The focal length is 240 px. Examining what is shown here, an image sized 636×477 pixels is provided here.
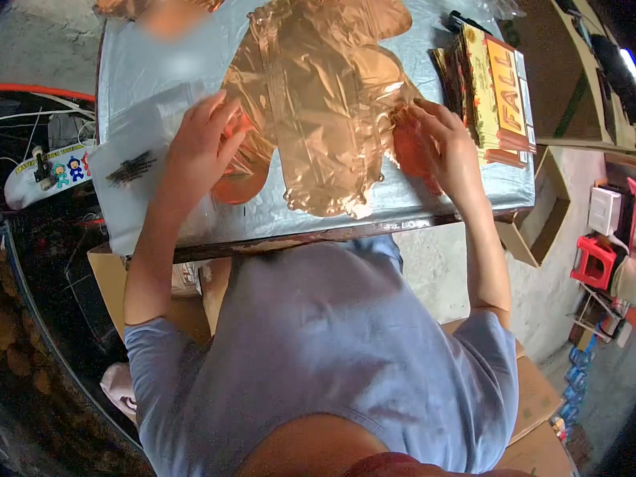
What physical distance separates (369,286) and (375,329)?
0.184 ft

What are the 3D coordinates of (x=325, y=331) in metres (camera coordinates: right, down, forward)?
(0.008, 0.089, 0.223)

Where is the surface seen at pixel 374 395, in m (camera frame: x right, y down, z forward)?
(0.049, 0.129, 0.168)

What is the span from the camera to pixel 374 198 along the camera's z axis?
36.6cm

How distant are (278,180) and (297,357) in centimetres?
25.2

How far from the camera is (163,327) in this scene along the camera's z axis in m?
0.255

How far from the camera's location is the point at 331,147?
1.133 ft

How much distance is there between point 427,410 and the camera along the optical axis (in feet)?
0.511

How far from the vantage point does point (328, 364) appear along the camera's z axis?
19.7cm

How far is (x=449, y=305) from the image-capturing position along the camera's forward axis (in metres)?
1.282

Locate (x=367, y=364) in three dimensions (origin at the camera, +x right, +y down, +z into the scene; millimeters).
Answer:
(45, 111, 193)

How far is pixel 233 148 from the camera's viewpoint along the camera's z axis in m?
0.269

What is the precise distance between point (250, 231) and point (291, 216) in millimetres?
69

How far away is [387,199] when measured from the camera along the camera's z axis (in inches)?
14.49

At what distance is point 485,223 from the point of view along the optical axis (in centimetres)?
27.1

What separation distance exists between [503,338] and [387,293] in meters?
0.187

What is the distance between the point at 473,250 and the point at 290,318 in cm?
26.5
